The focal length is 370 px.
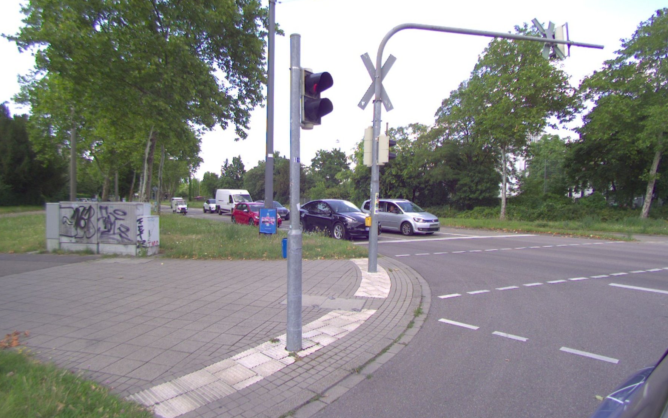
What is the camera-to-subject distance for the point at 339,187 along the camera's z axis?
7218 centimetres

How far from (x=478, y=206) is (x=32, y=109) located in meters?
32.8

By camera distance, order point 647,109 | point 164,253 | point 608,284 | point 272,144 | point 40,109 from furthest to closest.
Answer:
point 647,109
point 40,109
point 272,144
point 164,253
point 608,284

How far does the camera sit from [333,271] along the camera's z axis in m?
8.17

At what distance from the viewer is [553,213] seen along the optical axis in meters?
31.6

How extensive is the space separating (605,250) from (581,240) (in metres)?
3.51

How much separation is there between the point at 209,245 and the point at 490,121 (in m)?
22.9

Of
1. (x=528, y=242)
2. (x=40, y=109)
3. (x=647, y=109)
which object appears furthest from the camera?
(x=647, y=109)

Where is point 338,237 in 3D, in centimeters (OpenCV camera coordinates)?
(14, 97, 1302)

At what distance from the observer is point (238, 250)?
403 inches

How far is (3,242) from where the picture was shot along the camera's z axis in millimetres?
11385

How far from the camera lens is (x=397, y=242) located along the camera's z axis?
14.2 metres

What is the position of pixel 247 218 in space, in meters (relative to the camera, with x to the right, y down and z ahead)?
(-5.07, 0.54, 21.63)

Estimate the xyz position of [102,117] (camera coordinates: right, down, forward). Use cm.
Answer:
(-819, -311, 1293)

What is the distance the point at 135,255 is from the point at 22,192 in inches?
1896

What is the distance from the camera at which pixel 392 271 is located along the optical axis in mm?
8212

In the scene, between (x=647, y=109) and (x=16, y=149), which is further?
(x=16, y=149)

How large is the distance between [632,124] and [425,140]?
15320 millimetres

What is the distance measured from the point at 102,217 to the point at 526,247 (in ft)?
43.3

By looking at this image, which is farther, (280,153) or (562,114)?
(280,153)

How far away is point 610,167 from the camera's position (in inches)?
1267

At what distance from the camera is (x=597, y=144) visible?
32731 millimetres

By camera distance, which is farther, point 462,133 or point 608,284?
point 462,133
